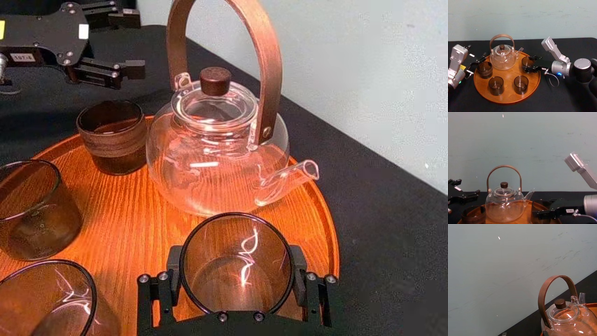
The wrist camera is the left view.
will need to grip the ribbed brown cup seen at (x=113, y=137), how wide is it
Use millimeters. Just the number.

68

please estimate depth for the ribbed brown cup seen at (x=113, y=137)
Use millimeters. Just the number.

278

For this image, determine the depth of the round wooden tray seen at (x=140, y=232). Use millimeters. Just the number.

260

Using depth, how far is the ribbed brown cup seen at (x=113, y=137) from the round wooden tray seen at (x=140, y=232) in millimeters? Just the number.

99

